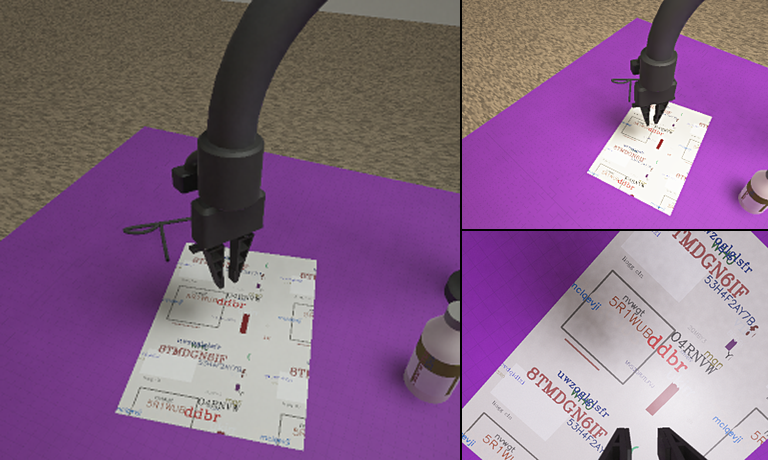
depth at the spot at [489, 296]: 191 mm
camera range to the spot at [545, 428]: 202 mm
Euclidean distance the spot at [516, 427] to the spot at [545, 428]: 26 mm
